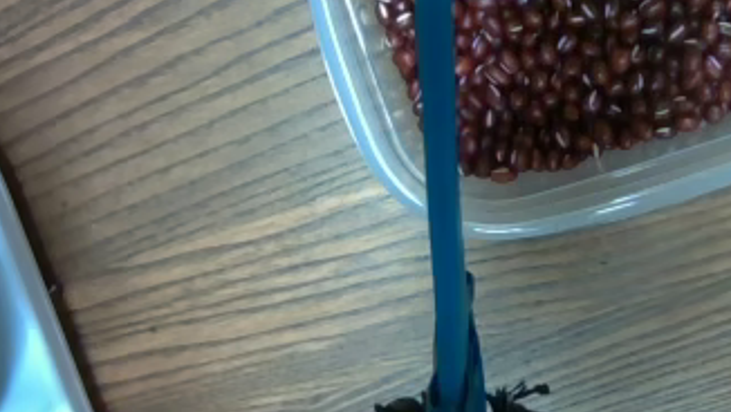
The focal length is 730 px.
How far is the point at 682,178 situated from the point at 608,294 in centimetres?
9.2

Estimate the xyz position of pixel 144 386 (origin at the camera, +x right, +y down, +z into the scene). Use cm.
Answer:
(-8.5, 7.1, 30.6)

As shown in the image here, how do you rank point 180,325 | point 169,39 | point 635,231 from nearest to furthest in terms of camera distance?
point 635,231 → point 169,39 → point 180,325

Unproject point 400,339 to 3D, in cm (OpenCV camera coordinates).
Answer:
(1.4, 5.1, 28.2)

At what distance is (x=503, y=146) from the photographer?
0.715ft

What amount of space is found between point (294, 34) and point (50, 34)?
92 millimetres

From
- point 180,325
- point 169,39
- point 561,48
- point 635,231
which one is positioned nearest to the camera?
point 561,48

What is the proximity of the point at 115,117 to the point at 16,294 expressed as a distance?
0.072 m

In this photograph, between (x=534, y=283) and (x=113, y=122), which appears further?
(x=113, y=122)

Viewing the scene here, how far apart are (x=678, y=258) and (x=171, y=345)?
0.197 metres

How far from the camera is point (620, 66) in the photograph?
0.202 meters

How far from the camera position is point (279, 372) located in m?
0.294

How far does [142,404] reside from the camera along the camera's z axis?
12.12 inches

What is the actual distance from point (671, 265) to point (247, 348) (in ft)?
0.540

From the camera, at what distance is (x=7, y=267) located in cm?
28.4

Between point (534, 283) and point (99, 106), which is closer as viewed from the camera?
point (534, 283)

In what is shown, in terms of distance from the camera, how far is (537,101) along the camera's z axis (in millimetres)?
213

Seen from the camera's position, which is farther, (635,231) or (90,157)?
(90,157)

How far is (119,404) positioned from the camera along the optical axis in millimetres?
310

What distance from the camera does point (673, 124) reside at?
20.3 cm

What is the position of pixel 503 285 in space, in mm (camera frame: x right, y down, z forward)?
(52, 30, 270)

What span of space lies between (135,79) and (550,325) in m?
0.180

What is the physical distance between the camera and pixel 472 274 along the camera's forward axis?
0.268m
